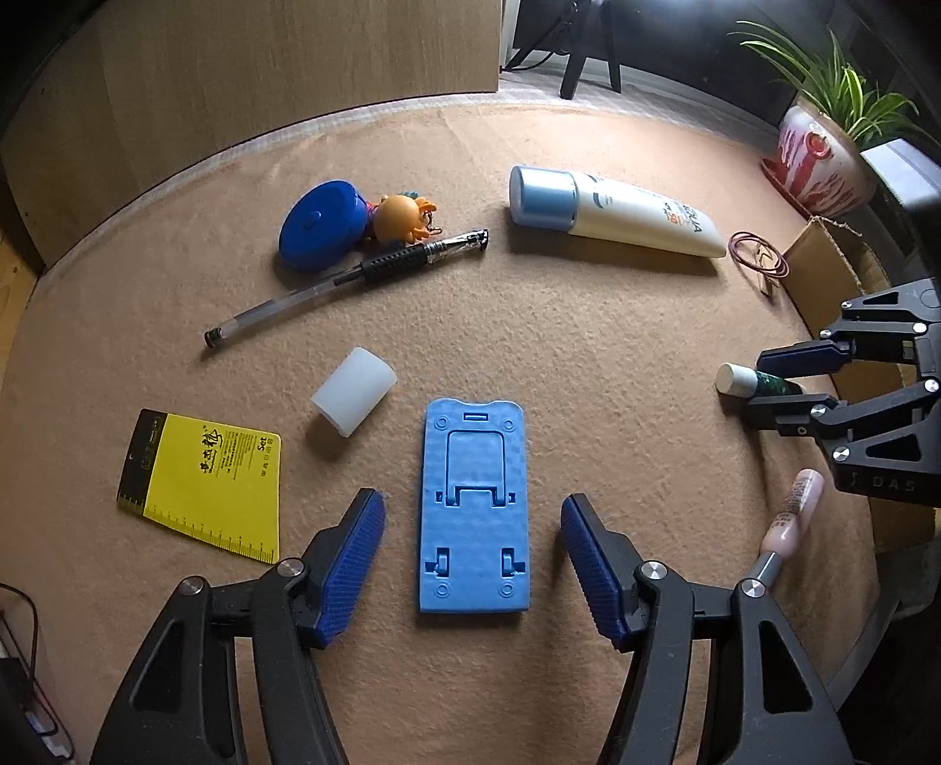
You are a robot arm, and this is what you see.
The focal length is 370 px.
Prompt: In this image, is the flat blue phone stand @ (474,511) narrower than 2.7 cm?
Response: No

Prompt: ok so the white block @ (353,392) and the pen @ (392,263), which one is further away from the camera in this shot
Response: The pen

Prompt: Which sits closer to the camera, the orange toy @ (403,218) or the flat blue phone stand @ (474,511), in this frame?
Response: The flat blue phone stand

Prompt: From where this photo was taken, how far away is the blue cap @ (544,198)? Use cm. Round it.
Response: Roughly 17 cm

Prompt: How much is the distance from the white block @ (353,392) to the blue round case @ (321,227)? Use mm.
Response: Roughly 92 mm

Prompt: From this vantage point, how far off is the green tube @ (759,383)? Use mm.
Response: Roughly 146 mm

